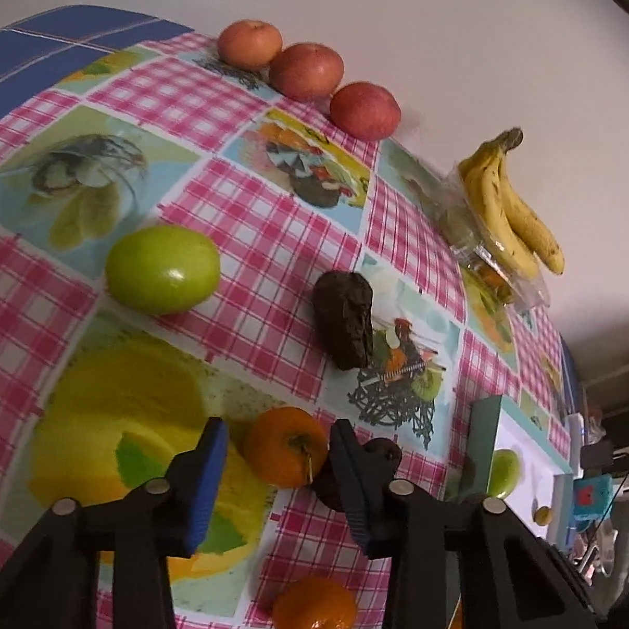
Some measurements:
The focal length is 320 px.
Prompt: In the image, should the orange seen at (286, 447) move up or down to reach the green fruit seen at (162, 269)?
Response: up

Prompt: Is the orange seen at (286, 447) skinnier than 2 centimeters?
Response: Nope.

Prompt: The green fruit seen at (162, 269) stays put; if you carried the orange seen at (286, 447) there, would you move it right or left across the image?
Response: left

